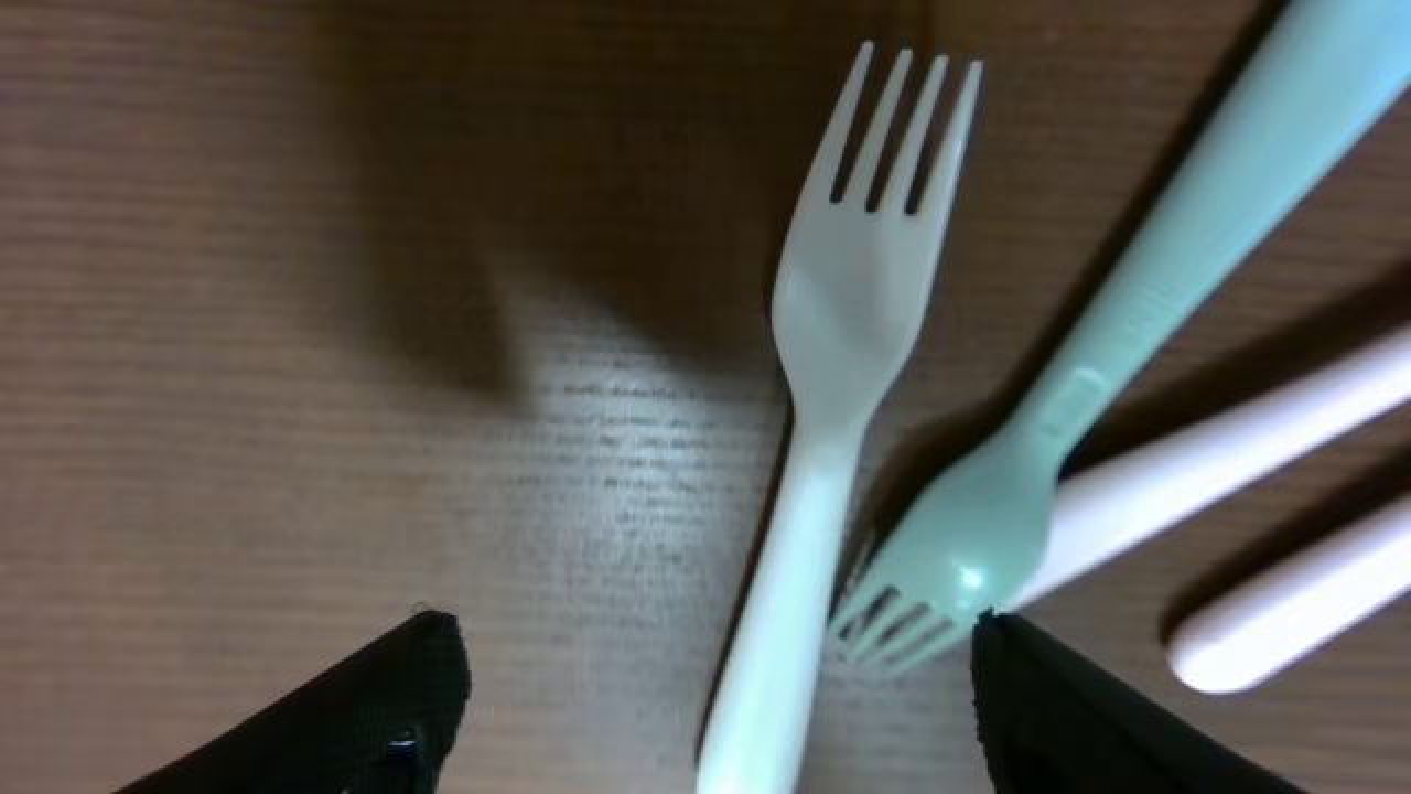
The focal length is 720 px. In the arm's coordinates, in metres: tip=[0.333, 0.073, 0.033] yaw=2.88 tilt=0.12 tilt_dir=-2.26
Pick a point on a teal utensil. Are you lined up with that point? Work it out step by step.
Teal utensil: pixel (1326, 78)
Where the gripper would land: (693, 492)
Gap right in the image ≈ 0.100 m
Gap up in the image ≈ 0.074 m
Image right, in the arm's axes = (cos(yaw), sin(yaw)) = (cos(2.88), sin(2.88)) = (-0.966, 0.259)
Image up, in the arm's axes = (-sin(yaw), cos(yaw)) = (-0.259, -0.966)
Move = gap right × image right + gap up × image up = 0.100 × (-0.966, 0.259) + 0.074 × (-0.259, -0.966) = (-0.116, -0.046) m
New position = tip + move = (0.333, 0.073) + (-0.116, -0.046) = (0.217, 0.027) m
Length of the move = √((-0.116)² + (-0.046)²) = 0.125 m
Lined up (within 0.02 m)? 0.125 ≥ 0.02, so no
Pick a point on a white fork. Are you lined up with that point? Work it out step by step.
White fork: pixel (854, 279)
Where the gripper would land: (693, 492)
Gap right in the image ≈ 0.027 m
Gap up in the image ≈ 0.041 m
Image right, in the arm's axes = (cos(yaw), sin(yaw)) = (cos(2.88), sin(2.88)) = (-0.966, 0.259)
Image up, in the arm's axes = (-sin(yaw), cos(yaw)) = (-0.259, -0.966)
Move = gap right × image right + gap up × image up = 0.027 × (-0.966, 0.259) + 0.041 × (-0.259, -0.966) = (-0.037, -0.033) m
New position = tip + move = (0.333, 0.073) + (-0.037, -0.033) = (0.296, 0.040) m
Length of the move = √((-0.037)² + (-0.033)²) = 0.050 m
Lined up (within 0.02 m)? 0.050 ≥ 0.02, so no
